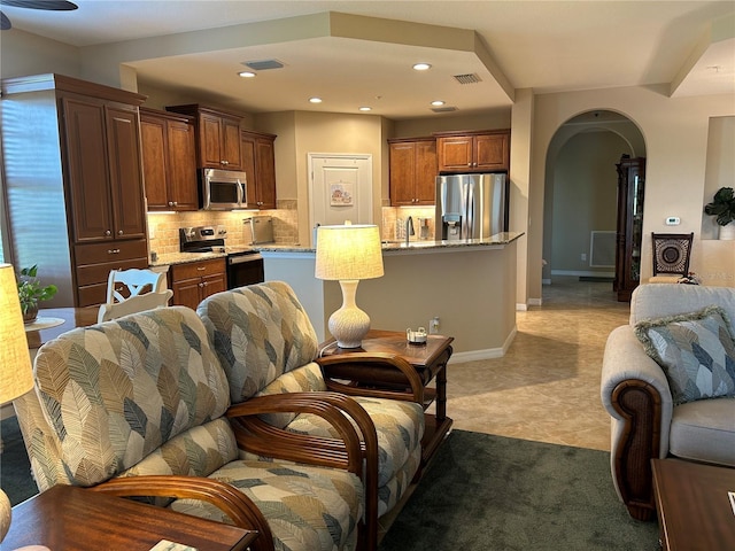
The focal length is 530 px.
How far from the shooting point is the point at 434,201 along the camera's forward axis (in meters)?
7.55

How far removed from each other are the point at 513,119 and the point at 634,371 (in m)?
5.01

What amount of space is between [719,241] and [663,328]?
493 centimetres

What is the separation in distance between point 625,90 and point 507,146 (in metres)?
1.50

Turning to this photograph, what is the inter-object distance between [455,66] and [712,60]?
2211 millimetres

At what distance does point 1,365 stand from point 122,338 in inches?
22.8

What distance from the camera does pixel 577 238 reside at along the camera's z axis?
9734 millimetres

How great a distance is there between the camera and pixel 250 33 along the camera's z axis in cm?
397

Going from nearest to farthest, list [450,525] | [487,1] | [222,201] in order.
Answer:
[450,525] → [487,1] → [222,201]

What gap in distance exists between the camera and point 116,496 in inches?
56.5

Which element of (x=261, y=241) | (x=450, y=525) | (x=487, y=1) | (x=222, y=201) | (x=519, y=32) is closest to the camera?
(x=450, y=525)

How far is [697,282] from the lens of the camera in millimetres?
5133

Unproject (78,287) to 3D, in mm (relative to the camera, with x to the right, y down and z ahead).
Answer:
(-2174, 91, 4012)

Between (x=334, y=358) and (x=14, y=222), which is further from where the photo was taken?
(x=14, y=222)

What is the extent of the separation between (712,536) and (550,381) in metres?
2.73

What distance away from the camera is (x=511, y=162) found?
21.8 feet

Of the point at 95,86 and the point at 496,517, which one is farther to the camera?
the point at 95,86

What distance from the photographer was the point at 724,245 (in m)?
6.39

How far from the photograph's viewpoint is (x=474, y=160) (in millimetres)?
7055

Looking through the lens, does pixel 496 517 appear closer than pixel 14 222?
Yes

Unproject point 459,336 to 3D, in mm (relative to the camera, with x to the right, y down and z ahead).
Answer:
(789, 525, 4551)

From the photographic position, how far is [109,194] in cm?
423

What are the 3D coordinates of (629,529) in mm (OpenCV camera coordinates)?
(1075, 1042, 2184)
